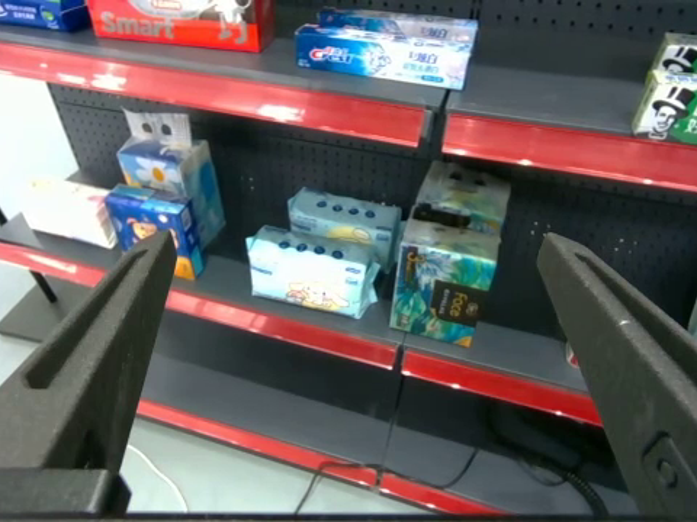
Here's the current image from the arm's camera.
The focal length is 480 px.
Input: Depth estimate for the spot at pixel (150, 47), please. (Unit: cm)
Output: Looks like 60.1cm.
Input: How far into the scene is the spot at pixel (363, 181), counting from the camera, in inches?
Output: Roughly 34.8in.
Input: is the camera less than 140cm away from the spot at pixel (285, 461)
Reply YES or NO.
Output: YES.
